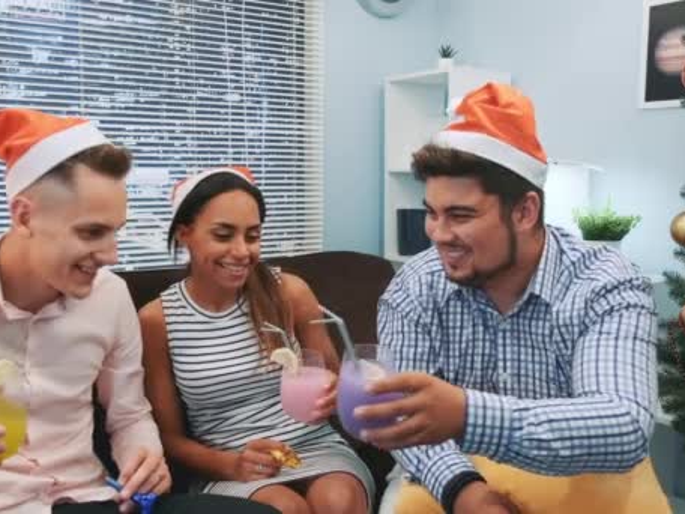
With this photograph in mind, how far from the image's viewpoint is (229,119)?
3.29 meters

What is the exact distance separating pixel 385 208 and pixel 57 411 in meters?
2.24

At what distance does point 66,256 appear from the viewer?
1.48 metres

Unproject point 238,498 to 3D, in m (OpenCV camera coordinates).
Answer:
(-0.24, 0.56, 1.68)

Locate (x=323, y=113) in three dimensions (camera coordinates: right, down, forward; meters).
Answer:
(-0.09, -0.69, 3.51)

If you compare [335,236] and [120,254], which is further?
[335,236]

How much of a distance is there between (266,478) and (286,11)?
2308 millimetres

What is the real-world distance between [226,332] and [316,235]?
1.58 meters

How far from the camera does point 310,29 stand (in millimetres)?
3450

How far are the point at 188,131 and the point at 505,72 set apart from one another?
1.56 m

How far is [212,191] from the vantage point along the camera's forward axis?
6.56 feet

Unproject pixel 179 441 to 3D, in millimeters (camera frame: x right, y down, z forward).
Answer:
(-435, 491, 1926)

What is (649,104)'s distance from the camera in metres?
3.08

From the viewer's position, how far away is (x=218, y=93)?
324cm

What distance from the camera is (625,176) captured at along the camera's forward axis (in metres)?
3.19

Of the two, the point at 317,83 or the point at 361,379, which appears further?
the point at 317,83

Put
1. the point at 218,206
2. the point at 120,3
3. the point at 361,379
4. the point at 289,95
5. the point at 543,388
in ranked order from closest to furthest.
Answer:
1. the point at 361,379
2. the point at 543,388
3. the point at 218,206
4. the point at 120,3
5. the point at 289,95

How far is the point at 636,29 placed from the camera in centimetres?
313

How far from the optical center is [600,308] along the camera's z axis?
4.74 ft

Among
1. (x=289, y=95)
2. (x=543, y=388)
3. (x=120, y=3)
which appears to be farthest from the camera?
(x=289, y=95)

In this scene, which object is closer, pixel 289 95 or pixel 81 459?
pixel 81 459

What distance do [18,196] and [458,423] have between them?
3.35ft

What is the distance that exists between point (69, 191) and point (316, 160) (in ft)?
6.81
